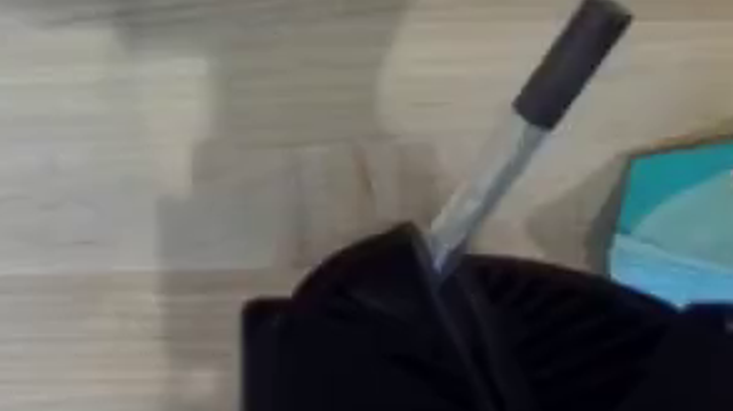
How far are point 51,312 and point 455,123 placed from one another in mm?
167

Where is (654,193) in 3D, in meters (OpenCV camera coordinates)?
(0.103, -0.004, 0.351)

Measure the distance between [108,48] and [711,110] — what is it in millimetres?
232

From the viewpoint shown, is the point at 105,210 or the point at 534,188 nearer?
the point at 105,210

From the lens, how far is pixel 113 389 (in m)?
0.332

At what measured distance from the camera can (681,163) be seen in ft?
1.173

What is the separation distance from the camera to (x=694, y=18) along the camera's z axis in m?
0.369

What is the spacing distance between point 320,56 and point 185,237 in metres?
0.084

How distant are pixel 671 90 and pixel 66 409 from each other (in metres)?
0.261

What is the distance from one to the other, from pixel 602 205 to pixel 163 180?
0.169 m

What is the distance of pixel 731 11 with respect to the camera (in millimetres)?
372

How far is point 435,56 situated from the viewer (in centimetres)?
34.6

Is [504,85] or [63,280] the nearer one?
[63,280]

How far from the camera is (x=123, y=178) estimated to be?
1.062 feet

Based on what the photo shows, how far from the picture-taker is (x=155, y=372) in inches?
13.20

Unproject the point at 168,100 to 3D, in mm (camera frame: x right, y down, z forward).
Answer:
(-72, -38, 324)

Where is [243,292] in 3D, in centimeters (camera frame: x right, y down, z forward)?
(-4.7, 3.3, 33.9)

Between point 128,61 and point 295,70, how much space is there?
0.200 ft

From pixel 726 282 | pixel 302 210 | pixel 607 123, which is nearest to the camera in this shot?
pixel 726 282

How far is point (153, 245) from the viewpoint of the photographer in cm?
32.9

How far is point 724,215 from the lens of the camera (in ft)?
1.083

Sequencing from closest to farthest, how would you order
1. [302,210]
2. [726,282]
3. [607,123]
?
[726,282]
[302,210]
[607,123]

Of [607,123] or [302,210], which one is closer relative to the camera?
[302,210]
